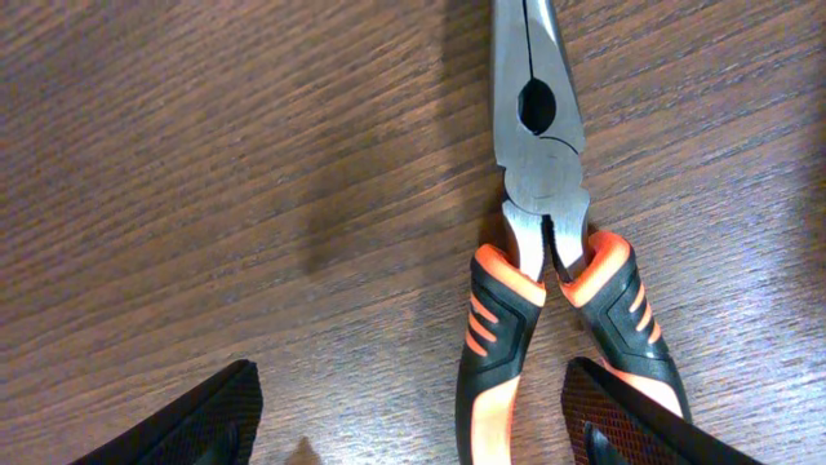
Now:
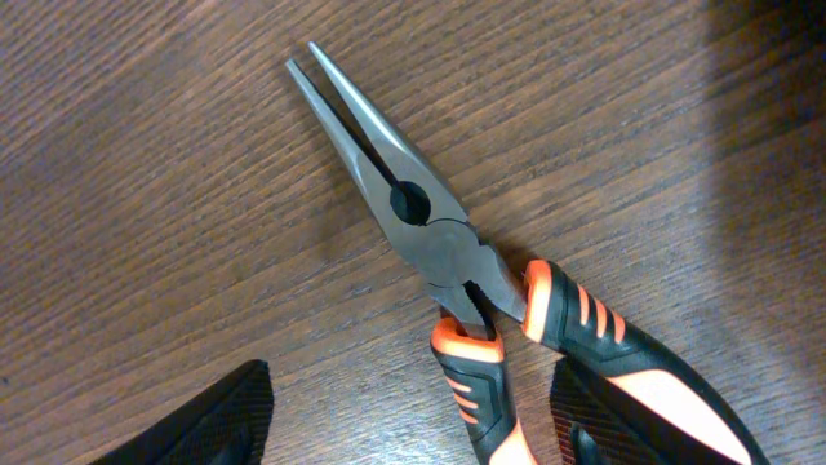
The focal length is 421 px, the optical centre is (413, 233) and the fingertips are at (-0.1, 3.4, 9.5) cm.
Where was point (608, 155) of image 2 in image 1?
[706, 103]
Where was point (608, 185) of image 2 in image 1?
[701, 136]
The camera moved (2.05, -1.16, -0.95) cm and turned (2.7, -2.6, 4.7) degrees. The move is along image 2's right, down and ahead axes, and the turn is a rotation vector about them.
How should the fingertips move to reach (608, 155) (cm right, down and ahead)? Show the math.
In image 1: (706, 103)
Lens distortion: small
Without the rotation = (706, 103) rotated by (-2.7, 2.6, -4.7) degrees = (719, 96)
Parallax in x = 719 − 608 = 111 px
Pixels from centre = 719 − 413 = 306 px
Depth = (focal length × move right − pixels from centre × move ahead) ÷ parallax = (421 × 2.05 − 306 × (-0.95)) ÷ 111 = (863.05 − (-290.7)) ÷ 111 = 1153.75 ÷ 111 = 10.4 cm
Right of the camera = (x − centre x) × depth ÷ focal length = (608 − 413) × 10.4 ÷ 421 = 4.8 cm
Down from the camera = (y − centre y) × depth ÷ focal length = (155 − 233) × 10.4 ÷ 421 = -1.9 cm
From the fingertips = (right, down, depth) − fingertips = (4.8, -1.9, 10.4) − (-0.1, 3.4, 9.5) = (4.9, -5.3, 0.9) cm
Would closing now pinch that exact spot? no
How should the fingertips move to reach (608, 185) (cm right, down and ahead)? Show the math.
In image 1: (701, 136)
Lens distortion: small
Without the rotation = (701, 136) rotated by (-2.7, 2.6, -4.7) degrees = (718, 129)
Parallax in x = 718 − 608 = 110 px
Pixels from centre = 718 − 413 = 305 px
Depth = (focal length × move right − pixels from centre × move ahead) ÷ parallax = (421 × 2.05 − 305 × (-0.95)) ÷ 110 = (863.05 − (-289.75)) ÷ 110 = 1152.8 ÷ 110 = 10.5 cm
Right of the camera = (x − centre x) × depth ÷ focal length = (608 − 413) × 10.5 ÷ 421 = 4.9 cm
Down from the camera = (y − centre y) × depth ÷ focal length = (185 − 233) × 10.5 ÷ 421 = -1.2 cm
From the fingertips = (right, down, depth) − fingertips = (4.9, -1.2, 10.5) − (-0.1, 3.4, 9.5) = (5.0, -4.6, 1.0) cm
Would closing now pinch that exact spot? no
